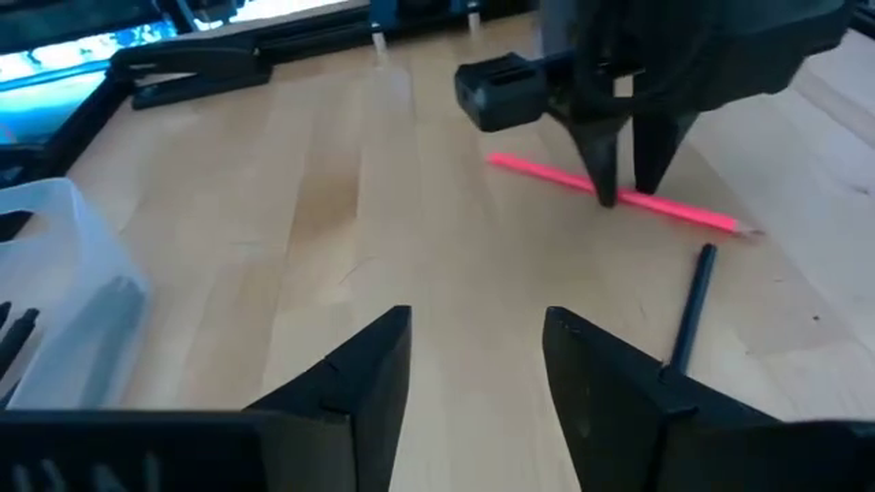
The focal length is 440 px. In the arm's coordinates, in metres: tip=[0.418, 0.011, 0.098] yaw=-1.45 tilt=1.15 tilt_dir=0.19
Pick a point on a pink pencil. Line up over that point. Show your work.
Pink pencil: at (712, 219)
Going straight down, the gripper lands at: (507, 474)
Gap right in the image ≈ 0.132 m
Gap up in the image ≈ 0.128 m
Image right, in the arm's axes = (cos(yaw), sin(yaw)) = (cos(-1.45), sin(-1.45)) = (0.121, -0.993)
Image up, in the arm's axes = (-sin(yaw), cos(yaw)) = (0.993, 0.121)
Move = gap right * image right + gap up * image up = 0.132 * (0.121, -0.993) + 0.128 * (0.993, 0.121) = (0.143, -0.116) m
Target = tip + move = (0.418, 0.011) + (0.143, -0.116) = (0.561, -0.105) m
Length of the move = sqrt(0.143^2 + (-0.116)^2) = 0.184 m
Lined up to begin with (within 0.02 m)? 0.184 >= 0.02, so no
